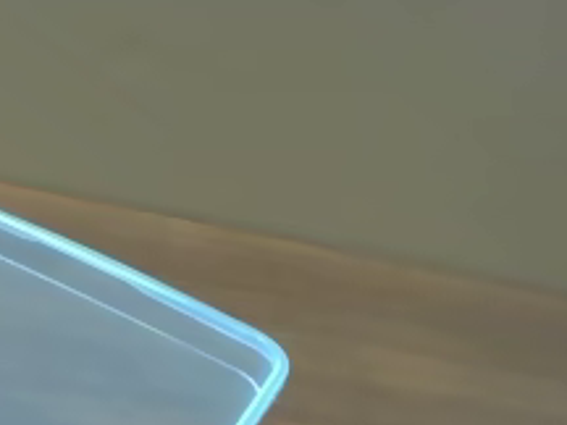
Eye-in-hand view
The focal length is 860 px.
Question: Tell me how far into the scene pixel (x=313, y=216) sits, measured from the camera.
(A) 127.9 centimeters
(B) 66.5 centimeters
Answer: (B) 66.5 centimeters

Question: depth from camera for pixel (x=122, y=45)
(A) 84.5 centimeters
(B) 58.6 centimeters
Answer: (B) 58.6 centimeters

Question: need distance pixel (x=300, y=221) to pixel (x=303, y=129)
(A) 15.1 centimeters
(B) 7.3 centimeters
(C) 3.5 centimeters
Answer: (B) 7.3 centimeters

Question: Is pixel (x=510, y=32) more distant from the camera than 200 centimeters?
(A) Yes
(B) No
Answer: (B) No

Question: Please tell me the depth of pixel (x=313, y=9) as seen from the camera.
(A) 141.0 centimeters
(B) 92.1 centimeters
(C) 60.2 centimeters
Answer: (C) 60.2 centimeters

